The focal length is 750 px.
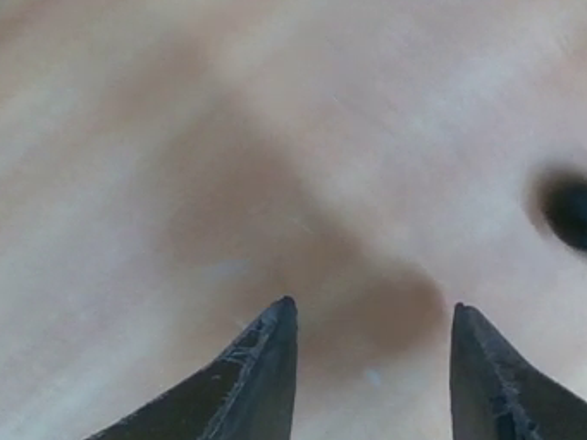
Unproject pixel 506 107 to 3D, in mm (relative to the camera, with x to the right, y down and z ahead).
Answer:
(43, -23, 146)

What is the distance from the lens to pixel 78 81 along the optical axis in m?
0.141

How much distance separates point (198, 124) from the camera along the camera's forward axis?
0.472 feet

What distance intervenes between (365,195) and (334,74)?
24 mm

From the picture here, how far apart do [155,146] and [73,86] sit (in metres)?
0.018

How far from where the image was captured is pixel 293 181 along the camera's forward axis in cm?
14.7

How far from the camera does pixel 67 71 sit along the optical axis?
0.141 m

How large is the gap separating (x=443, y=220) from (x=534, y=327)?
0.106 feet

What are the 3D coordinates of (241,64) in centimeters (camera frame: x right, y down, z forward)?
(-0.9, -2.9, 14.2)

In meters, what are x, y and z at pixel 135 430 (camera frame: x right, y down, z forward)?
(-0.018, 0.024, 0.087)

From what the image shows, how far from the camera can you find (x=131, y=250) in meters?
0.148

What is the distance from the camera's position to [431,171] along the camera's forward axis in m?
0.148

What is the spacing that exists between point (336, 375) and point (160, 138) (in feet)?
0.197

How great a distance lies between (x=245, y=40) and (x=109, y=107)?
2.8 centimetres

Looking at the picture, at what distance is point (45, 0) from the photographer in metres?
0.138

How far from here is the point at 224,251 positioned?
14.9 centimetres

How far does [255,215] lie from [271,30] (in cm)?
3.6

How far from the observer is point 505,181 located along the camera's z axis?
0.149 metres
